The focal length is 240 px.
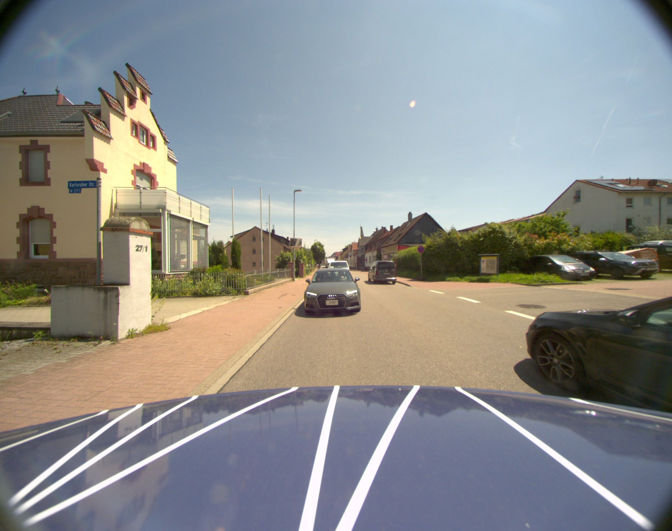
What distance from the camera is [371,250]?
53.6 metres

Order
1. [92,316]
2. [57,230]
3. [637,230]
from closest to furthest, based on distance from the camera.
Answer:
[92,316]
[57,230]
[637,230]

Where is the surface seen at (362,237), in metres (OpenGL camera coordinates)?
(7.25, 8.79, -67.31)

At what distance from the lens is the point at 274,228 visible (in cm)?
5769

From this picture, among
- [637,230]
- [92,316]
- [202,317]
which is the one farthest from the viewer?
[637,230]

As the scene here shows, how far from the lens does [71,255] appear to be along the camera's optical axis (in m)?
11.7

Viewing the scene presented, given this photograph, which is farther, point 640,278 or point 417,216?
point 417,216

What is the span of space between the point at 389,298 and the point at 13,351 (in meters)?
10.9

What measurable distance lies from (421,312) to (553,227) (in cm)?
2263

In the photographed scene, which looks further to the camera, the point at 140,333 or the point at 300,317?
the point at 300,317

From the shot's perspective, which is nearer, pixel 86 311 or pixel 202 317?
pixel 86 311

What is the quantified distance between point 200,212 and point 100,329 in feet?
42.3

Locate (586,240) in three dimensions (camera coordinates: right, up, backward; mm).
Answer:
(18658, 2043, -17691)

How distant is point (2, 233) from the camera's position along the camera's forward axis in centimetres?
1177

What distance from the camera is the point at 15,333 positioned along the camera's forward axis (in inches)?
191

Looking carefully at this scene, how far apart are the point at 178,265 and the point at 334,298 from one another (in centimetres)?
1126

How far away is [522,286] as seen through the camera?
13.3 meters

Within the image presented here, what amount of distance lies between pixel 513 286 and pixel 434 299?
6487 mm

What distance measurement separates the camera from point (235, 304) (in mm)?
9645

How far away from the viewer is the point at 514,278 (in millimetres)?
14699

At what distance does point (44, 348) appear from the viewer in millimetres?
4410

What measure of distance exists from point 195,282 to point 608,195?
50.7m

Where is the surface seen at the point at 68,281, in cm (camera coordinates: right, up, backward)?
(-1325, -64, -1165)
